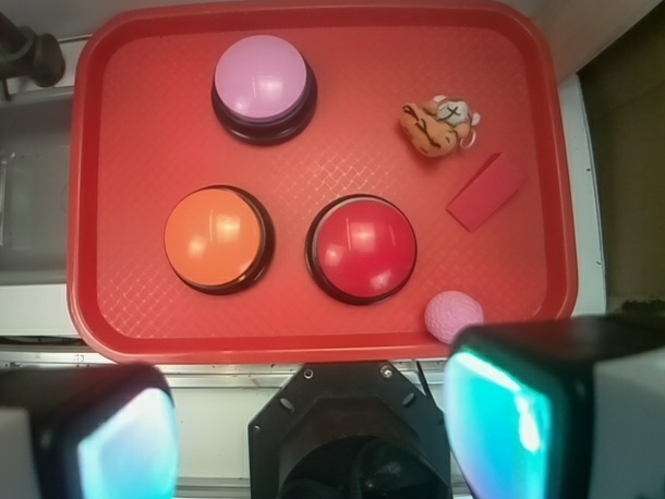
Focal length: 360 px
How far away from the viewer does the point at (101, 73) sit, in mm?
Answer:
Approximately 304 mm.
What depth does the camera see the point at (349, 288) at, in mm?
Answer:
The depth is 267 mm.
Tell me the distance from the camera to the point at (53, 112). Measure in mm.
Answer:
The depth is 306 mm.
